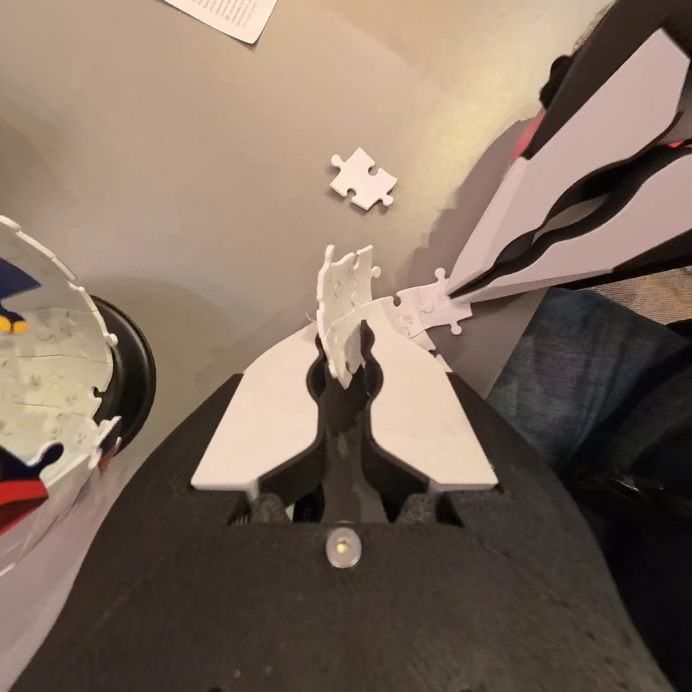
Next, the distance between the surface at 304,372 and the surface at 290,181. The distance is about 0.123 m.
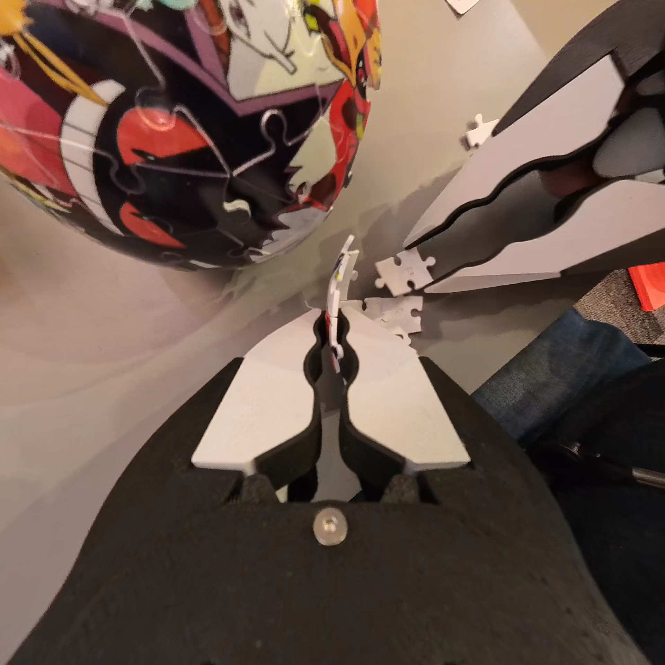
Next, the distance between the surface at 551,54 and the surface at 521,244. The distance is about 0.204 m.
